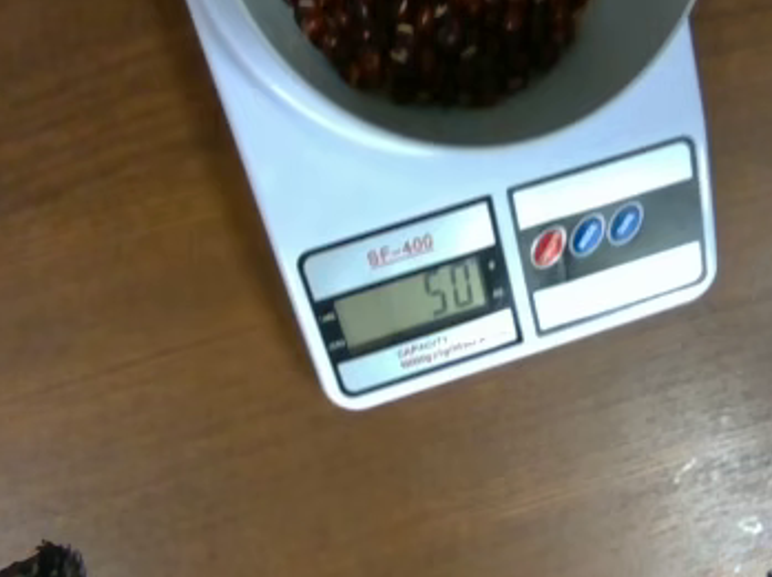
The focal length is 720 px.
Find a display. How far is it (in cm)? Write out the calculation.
Location: (441, 292)
Edges: (342, 324), (481, 281)
Apparent span = sqrt((481 - 342)**2 + (324 - 281)**2) = 145 px
Actual span ~ 5.0 cm
Depth = focal length * actual span / apparent span = 720 * 5.0 / 145 = 24.8 cm
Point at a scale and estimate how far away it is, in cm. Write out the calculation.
Location: (485, 233)
Edges: (249, 178), (709, 171)
Apparent span = sqrt((709 - 249)**2 + (178 - 171)**2) = 460 px
Actual span ~ 15.8 cm
Depth = focal length * actual span / apparent span = 720 * 15.8 / 460 = 24.7 cm
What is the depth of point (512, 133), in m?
0.181
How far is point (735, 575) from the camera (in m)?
0.327
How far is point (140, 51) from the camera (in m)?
0.232
